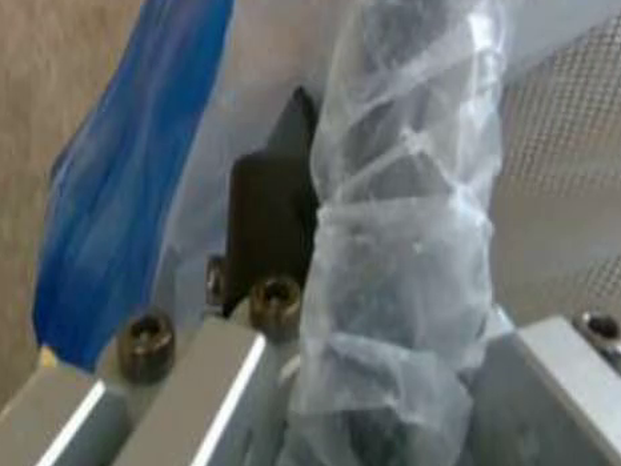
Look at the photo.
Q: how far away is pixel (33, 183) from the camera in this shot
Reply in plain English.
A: It's 17.1 in away.
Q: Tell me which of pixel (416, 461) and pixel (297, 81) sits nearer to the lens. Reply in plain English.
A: The closer one is pixel (416, 461).
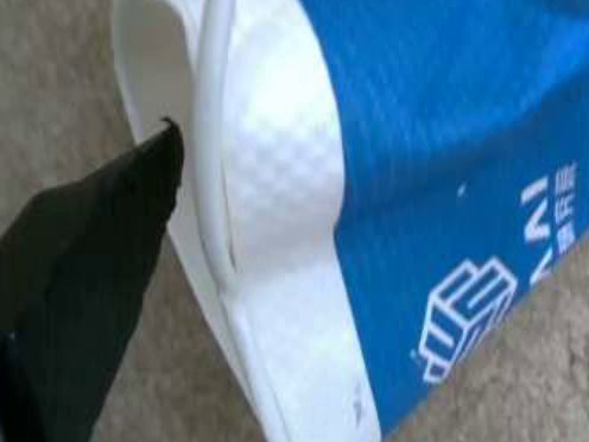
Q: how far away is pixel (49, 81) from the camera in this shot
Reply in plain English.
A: It's 5.5 in away.
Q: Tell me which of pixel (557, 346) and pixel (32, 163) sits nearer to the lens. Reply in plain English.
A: The closer one is pixel (32, 163).
